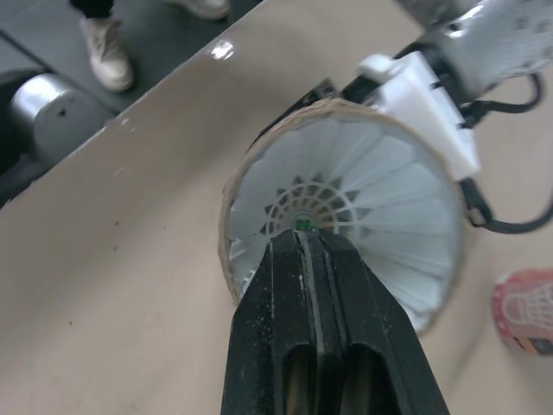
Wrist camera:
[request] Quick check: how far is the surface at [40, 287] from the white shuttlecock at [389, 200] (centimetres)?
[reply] About 18 cm apart.
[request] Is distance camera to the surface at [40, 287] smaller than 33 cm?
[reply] Yep.
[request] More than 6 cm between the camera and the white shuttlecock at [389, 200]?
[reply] Yep.
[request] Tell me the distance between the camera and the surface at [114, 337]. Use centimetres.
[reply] I'd estimate 18 cm.
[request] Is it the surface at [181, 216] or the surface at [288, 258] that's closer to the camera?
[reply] The surface at [288, 258], by the look of it.
